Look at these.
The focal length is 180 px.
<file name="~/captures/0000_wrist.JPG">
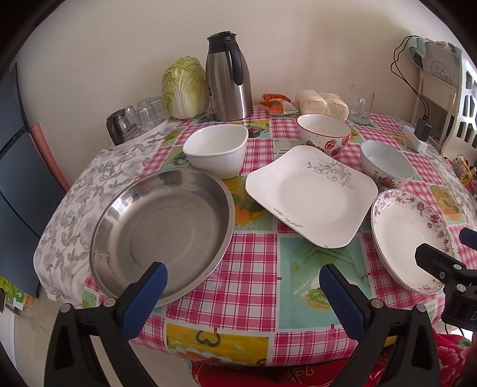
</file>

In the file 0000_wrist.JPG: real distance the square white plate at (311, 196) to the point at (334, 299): 200 millimeters
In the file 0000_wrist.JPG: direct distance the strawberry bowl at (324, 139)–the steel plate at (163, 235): 305 millimeters
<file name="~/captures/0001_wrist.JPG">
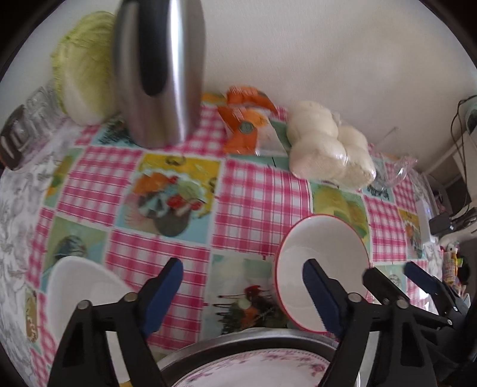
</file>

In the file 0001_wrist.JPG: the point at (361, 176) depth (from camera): 226 millimeters
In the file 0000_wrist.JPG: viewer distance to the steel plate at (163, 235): 250 millimeters
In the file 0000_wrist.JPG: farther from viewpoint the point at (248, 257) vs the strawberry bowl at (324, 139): The strawberry bowl at (324, 139)
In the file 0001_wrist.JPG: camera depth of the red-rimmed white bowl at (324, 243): 189 millimeters
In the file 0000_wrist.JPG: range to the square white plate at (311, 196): 261 millimeters
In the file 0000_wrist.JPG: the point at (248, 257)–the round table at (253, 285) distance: 38 millimeters
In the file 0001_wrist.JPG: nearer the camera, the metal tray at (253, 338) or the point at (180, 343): The metal tray at (253, 338)
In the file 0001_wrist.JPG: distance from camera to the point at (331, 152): 201 millimeters
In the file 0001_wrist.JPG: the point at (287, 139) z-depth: 290 millimeters
